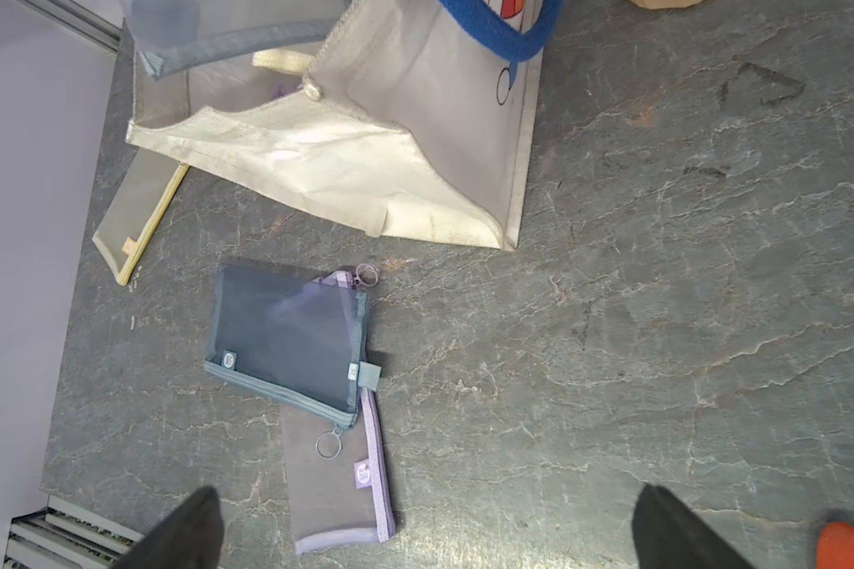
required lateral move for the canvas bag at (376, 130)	left
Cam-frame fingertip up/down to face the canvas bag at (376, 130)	up
